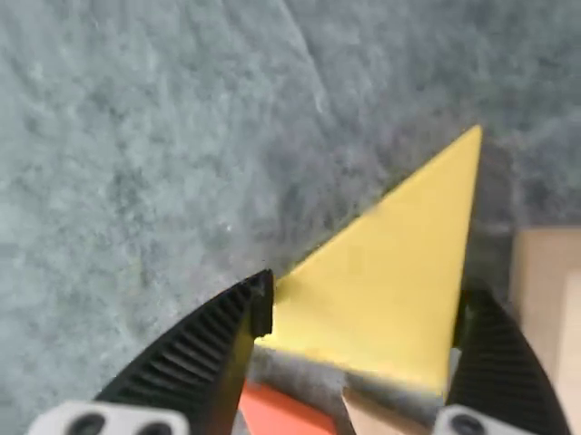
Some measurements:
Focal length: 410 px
Of the spot at [291, 225] and the spot at [53, 401], nearest the camera position is the spot at [291, 225].
The spot at [251, 112] sits 4 inches from the camera.
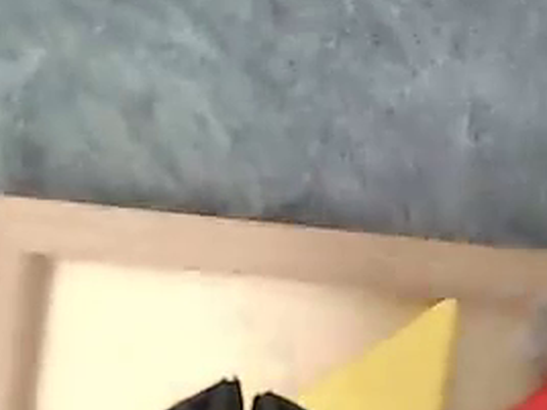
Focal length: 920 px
The spot at [403, 398] sits 6 inches from the camera.
